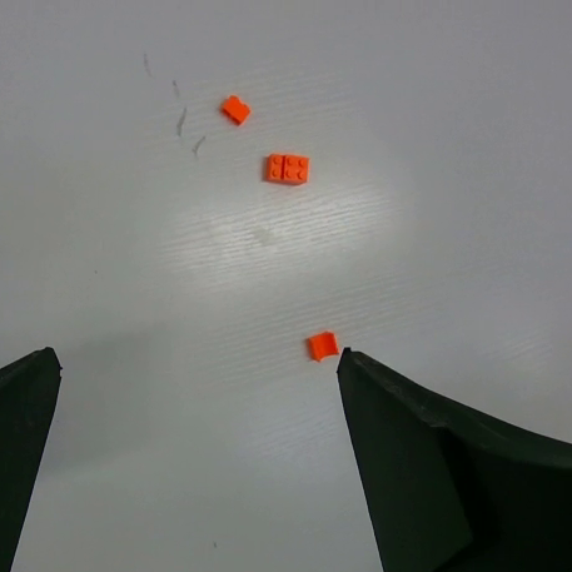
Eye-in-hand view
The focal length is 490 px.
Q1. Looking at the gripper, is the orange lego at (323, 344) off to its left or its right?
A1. right

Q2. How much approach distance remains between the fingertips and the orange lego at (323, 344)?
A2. 10.7 centimetres

